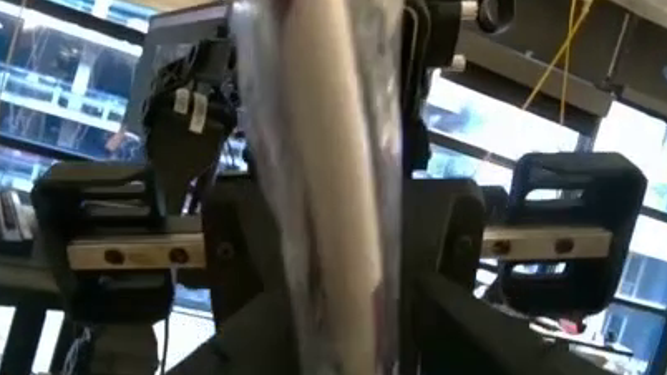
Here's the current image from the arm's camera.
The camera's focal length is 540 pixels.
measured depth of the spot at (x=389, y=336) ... 0.1 m
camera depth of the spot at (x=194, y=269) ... 0.2 m
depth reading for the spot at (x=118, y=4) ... 3.3 m
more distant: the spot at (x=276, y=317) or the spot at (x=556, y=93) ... the spot at (x=556, y=93)
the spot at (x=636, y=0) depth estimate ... 3.7 m
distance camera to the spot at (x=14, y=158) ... 3.2 m
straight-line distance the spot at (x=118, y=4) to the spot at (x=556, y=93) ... 3.0 m
